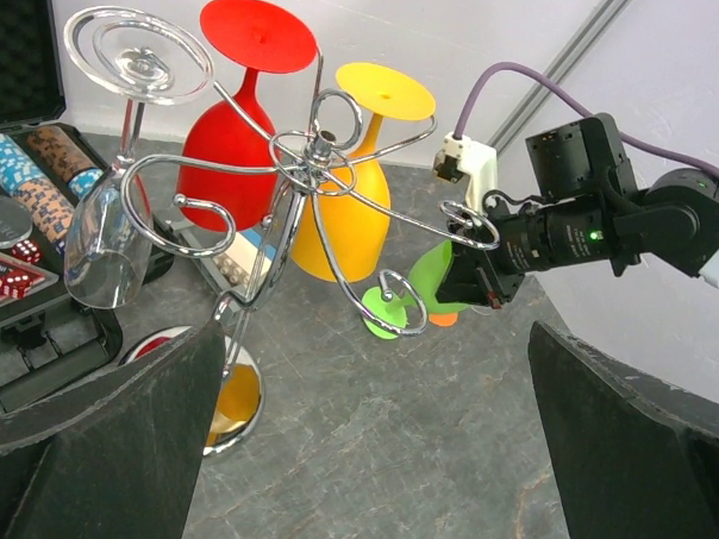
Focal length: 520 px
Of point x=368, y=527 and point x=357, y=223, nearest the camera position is point x=357, y=223.
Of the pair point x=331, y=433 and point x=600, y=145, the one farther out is point x=331, y=433.
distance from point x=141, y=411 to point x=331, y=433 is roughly forty-nine centimetres
